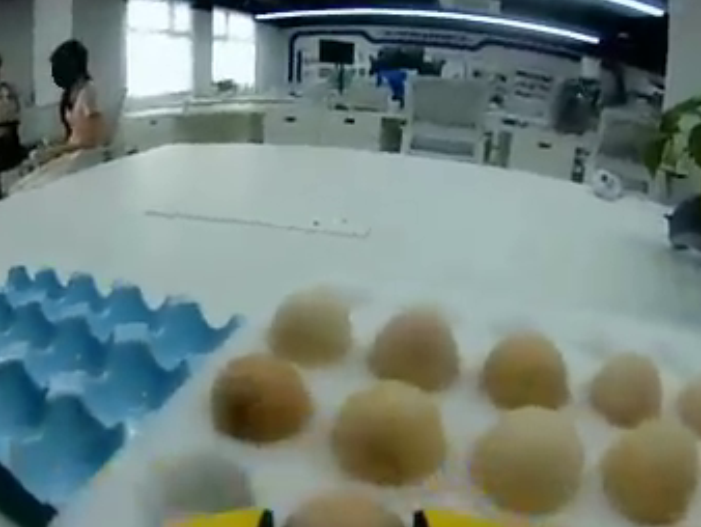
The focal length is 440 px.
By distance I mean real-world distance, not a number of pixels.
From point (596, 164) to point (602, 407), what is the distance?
2.479m

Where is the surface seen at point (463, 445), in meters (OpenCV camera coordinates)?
(0.040, 0.063, 0.141)

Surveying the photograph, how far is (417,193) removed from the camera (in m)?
0.624

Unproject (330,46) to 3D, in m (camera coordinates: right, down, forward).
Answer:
(-0.247, -2.880, 5.258)

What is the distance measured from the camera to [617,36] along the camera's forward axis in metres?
4.912

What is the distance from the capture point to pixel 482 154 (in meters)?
2.373

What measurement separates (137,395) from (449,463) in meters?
0.141

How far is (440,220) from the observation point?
0.506 metres

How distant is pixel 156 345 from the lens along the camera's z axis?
0.665ft

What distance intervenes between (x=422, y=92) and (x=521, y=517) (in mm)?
2522

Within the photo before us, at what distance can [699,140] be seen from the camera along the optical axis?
1.239 ft

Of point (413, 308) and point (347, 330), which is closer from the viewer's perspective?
point (347, 330)

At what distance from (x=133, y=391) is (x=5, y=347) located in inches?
3.81

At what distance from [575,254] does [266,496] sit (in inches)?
16.75

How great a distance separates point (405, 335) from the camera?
7.37 inches

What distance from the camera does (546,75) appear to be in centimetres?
581.5

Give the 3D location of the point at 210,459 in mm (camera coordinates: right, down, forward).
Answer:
(-48, 66, 133)

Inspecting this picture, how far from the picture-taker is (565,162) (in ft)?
7.278

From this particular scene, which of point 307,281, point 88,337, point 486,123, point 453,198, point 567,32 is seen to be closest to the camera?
point 88,337

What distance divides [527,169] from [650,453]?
245.7 centimetres

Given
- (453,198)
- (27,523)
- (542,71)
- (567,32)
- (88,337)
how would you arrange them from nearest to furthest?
(27,523) → (88,337) → (453,198) → (567,32) → (542,71)

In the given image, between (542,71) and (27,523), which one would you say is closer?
(27,523)

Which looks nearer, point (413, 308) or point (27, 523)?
point (27, 523)
